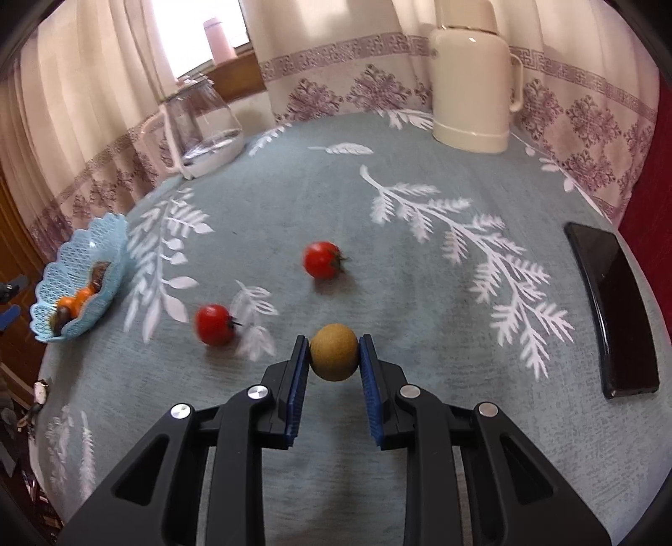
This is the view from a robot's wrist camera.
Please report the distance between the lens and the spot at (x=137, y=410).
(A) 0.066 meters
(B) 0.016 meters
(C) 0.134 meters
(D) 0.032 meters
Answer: C
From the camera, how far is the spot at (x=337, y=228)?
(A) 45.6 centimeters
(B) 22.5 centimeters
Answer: B
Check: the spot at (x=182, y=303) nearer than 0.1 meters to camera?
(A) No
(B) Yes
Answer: A
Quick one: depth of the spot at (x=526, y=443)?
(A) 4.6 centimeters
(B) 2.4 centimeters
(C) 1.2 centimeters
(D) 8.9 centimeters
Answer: A
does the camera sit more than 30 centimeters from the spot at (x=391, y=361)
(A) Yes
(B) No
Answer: B
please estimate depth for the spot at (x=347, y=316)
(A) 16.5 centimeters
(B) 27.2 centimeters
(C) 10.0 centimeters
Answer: A
